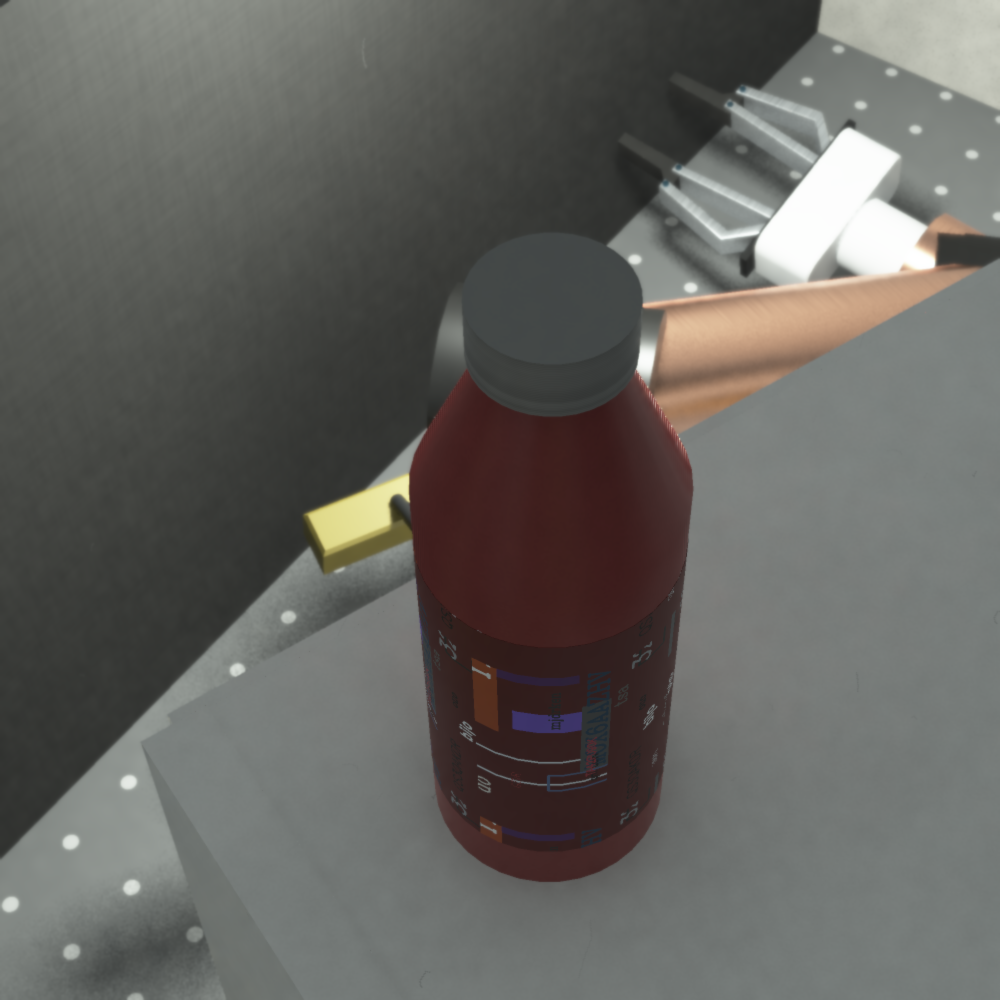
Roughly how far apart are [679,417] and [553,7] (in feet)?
1.07

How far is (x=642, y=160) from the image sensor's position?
129.8 centimetres

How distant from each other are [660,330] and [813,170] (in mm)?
358

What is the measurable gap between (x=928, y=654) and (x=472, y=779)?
0.13 meters

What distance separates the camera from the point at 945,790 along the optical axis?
435 mm

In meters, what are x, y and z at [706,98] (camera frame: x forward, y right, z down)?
(1.305, 0.144, -0.279)

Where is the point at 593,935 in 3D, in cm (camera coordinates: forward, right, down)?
(41.4, 2.1, 9.6)

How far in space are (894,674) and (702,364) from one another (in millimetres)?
553

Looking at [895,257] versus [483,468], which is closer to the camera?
[483,468]

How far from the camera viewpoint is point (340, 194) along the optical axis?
3.528 feet

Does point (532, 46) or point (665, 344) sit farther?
point (532, 46)

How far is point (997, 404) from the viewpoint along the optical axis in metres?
0.51

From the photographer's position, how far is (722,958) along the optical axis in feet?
1.35

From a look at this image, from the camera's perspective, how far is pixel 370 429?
124.7cm

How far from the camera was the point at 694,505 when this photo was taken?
487 millimetres

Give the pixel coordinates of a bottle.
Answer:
[550, 565]

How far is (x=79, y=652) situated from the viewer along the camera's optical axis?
1080 millimetres

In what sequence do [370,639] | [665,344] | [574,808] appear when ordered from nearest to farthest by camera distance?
[574,808], [370,639], [665,344]
